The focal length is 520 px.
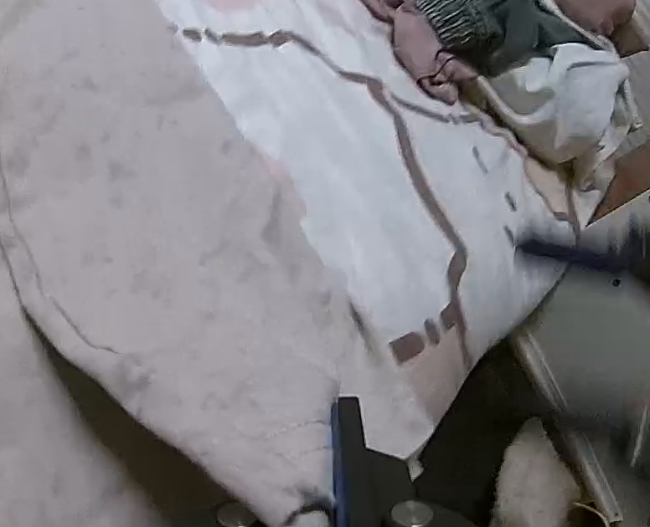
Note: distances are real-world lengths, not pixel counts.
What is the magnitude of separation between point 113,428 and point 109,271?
5.2 centimetres

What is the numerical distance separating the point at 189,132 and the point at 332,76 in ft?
0.488

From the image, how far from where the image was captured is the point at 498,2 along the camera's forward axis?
1.443 feet

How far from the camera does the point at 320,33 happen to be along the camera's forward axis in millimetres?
363

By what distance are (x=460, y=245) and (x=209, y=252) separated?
17.5cm

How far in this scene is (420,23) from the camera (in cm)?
44.7

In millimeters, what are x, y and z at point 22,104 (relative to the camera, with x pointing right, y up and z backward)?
(-117, 63, -168)

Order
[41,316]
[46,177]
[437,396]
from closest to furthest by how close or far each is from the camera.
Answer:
[41,316] < [46,177] < [437,396]

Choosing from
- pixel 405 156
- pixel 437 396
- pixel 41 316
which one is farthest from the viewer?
pixel 405 156

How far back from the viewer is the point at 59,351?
14.0 centimetres

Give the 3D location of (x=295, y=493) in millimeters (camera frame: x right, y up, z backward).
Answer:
(-5, -40, -82)

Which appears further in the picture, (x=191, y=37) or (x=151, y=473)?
(x=191, y=37)

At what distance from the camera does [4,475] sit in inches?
4.41

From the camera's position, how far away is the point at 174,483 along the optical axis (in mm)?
144

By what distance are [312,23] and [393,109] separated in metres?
0.094

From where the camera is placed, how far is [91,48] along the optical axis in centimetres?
20.6

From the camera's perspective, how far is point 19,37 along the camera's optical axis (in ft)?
0.599

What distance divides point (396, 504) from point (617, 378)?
51.6cm

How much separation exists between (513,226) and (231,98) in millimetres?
238

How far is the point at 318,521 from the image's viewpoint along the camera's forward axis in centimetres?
7.9

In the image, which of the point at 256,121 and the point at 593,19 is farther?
the point at 593,19

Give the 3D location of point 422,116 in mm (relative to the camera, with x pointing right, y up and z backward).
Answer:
(77, 116, -389)

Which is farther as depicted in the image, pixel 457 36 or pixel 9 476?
pixel 457 36
